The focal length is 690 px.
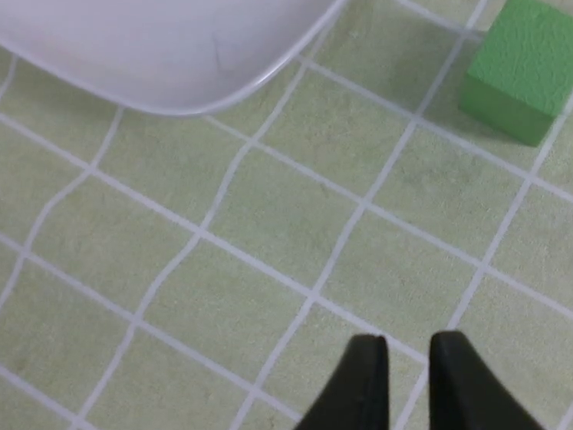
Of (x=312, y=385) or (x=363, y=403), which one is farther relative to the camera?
(x=312, y=385)

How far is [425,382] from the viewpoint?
0.240 m

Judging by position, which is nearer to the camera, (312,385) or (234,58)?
(312,385)

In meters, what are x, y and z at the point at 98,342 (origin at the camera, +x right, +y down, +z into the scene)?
(-0.066, 0.045, 0.260)

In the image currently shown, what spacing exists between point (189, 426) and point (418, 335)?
8.5 cm

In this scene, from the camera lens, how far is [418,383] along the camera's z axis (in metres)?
0.240

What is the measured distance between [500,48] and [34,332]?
192 millimetres

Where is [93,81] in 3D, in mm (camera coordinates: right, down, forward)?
(-68, -48, 262)

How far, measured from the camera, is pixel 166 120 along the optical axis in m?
0.275

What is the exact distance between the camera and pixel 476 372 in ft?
0.315

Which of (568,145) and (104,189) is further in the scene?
(104,189)

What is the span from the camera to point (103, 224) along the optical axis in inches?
10.62

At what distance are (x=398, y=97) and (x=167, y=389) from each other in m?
0.136

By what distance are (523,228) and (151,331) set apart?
0.457 feet

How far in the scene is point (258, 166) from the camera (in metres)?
0.266

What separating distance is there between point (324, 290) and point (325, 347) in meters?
0.020

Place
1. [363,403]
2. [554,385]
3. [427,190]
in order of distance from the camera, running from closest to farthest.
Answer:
[363,403]
[554,385]
[427,190]

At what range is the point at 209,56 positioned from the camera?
27.1 cm

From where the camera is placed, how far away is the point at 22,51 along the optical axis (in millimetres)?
270

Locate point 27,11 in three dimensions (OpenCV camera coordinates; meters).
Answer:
(-0.100, -0.080, 0.288)

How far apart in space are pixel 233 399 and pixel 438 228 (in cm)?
9.5

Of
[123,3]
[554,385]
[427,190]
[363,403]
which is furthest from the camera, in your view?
[123,3]

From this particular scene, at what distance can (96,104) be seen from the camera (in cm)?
28.1
